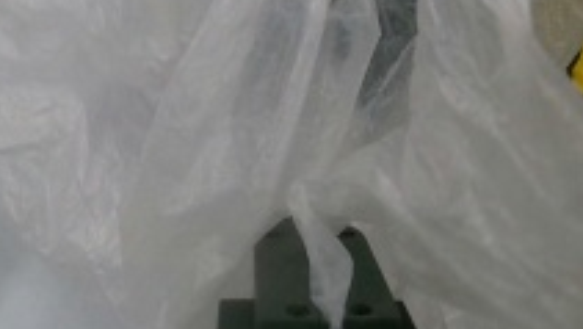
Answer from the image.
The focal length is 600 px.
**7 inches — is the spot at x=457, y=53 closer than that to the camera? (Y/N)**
Y

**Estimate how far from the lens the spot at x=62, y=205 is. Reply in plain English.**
About 4.2 inches from the camera.

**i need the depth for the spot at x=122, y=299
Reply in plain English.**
4.0 inches, roughly.

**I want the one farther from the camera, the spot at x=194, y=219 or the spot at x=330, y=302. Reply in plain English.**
The spot at x=194, y=219 sits farther back.

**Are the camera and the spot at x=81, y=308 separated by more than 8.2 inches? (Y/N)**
N

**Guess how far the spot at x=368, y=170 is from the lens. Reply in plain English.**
Roughly 4.4 inches from the viewpoint.

